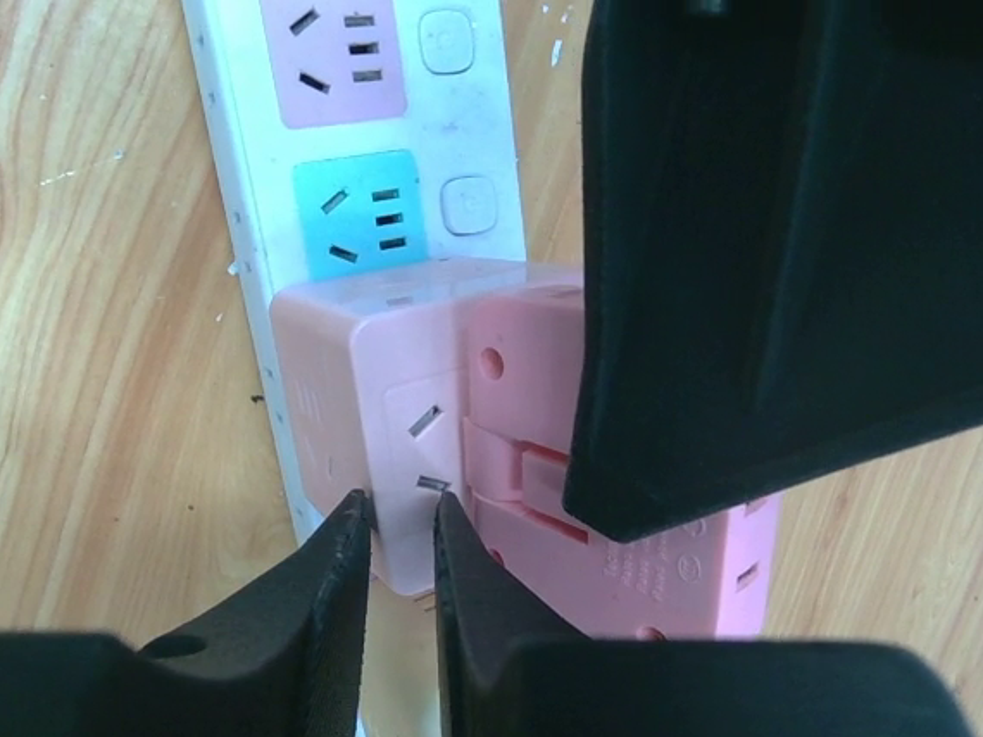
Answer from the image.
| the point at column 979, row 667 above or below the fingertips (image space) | below |
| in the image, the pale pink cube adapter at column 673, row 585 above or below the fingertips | below |
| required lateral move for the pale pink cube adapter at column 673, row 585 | right |
